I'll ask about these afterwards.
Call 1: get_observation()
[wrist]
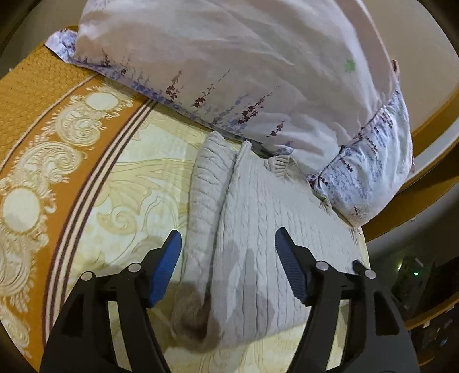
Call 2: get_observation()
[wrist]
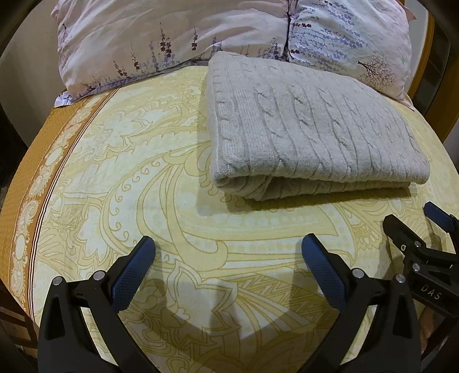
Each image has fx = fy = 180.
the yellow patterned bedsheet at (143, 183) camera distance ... 138 mm.
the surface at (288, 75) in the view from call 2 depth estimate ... 143 mm.
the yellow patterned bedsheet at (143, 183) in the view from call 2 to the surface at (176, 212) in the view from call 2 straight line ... 42 mm.
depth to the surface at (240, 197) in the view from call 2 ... 133 mm.
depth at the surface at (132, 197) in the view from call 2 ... 131 mm.
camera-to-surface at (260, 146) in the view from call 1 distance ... 275 mm.
